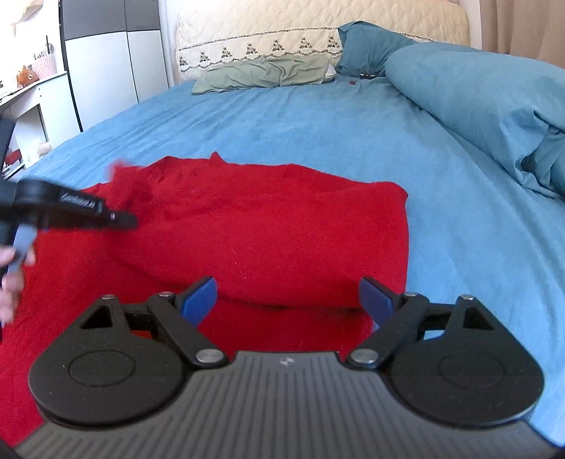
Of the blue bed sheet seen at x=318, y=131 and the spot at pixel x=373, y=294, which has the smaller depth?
spot at pixel x=373, y=294
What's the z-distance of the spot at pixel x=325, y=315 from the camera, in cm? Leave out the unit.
15.1
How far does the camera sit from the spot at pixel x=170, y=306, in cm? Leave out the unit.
8.3
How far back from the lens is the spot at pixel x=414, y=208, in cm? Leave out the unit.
24.9
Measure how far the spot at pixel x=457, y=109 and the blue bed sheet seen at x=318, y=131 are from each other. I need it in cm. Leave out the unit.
27.0
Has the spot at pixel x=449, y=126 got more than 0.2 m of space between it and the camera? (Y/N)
Y
